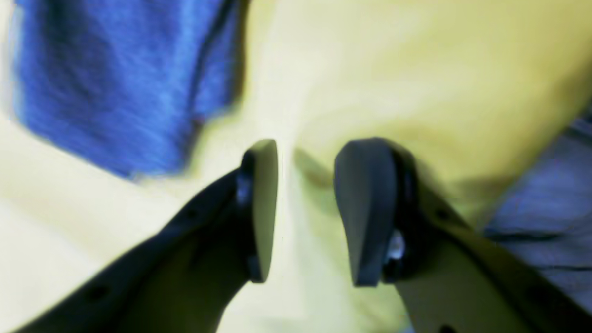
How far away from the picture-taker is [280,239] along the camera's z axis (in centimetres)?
14.0

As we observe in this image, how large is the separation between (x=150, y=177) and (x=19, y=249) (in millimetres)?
137

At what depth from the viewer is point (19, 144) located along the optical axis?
0.186 m

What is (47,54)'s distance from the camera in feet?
0.472

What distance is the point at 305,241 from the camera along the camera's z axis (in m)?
0.135

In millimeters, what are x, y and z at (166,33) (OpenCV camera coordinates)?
(-46, -48, 126)

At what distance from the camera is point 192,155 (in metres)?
0.147

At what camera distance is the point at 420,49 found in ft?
0.328

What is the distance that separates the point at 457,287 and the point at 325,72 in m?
0.079

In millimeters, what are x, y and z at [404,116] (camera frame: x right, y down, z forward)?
(36, -16, 106)

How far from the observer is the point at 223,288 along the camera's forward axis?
88 mm

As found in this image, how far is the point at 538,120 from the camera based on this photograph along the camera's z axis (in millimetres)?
92

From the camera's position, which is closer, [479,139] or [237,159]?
[479,139]

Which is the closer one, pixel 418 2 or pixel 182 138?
pixel 418 2

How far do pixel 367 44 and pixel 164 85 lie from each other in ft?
0.256

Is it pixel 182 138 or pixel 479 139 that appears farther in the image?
pixel 182 138

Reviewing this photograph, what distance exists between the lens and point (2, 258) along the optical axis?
0.237 meters

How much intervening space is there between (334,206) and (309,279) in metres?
0.037

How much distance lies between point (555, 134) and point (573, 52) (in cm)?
2.3

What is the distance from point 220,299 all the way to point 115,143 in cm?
9.7

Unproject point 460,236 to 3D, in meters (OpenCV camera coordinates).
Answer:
(0.037, 0.016, 0.071)
